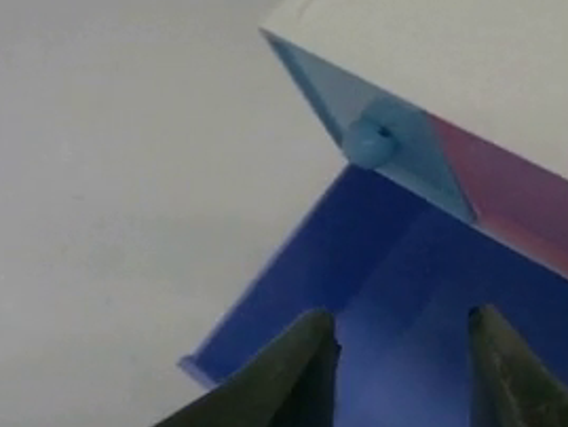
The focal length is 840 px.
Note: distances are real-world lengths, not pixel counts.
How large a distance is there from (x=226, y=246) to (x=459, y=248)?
134mm

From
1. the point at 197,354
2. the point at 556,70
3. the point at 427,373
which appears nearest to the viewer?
the point at 556,70

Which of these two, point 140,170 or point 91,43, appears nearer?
point 140,170

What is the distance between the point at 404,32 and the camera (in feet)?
0.904

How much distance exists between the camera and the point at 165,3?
23.82 inches

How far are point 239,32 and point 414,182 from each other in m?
0.268

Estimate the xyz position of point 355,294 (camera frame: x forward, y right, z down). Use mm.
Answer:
(412, 36, 40)

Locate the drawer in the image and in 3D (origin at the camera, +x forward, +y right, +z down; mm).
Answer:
[448, 339], at (383, 77, 59)

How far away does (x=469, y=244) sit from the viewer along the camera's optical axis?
40.4cm

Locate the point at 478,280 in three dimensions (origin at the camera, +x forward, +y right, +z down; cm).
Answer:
(39.2, 9.3, 3.2)

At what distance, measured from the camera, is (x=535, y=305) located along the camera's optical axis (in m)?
0.373

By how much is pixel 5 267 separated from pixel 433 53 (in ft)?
1.153

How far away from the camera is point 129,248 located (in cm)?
49.9

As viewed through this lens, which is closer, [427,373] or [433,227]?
[427,373]

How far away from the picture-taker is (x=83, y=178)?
0.546m

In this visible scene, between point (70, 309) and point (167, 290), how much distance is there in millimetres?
61

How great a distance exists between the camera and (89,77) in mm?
596

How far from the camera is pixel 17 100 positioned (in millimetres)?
614
